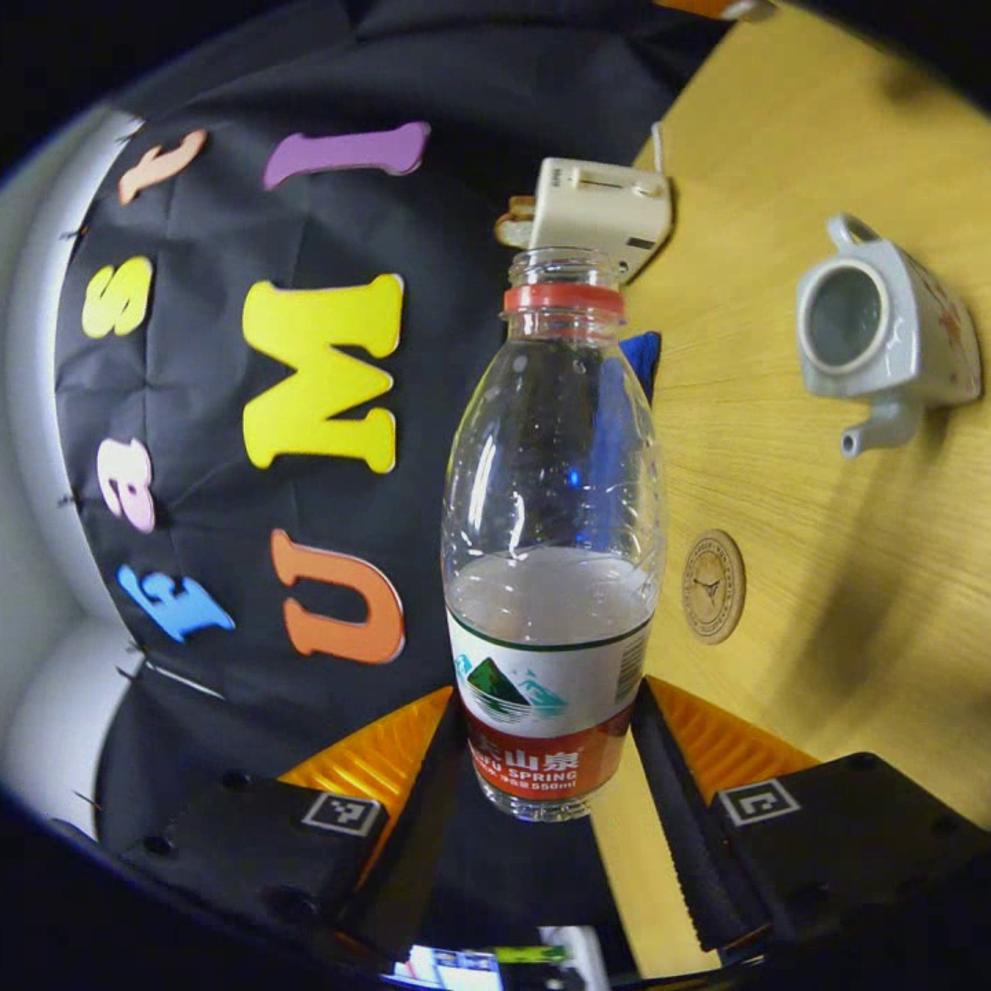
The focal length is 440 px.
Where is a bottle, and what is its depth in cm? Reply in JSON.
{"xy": [551, 551], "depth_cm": 9.6}
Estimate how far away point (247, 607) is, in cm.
72.9
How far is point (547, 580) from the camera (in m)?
0.097
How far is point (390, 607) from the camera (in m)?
0.710
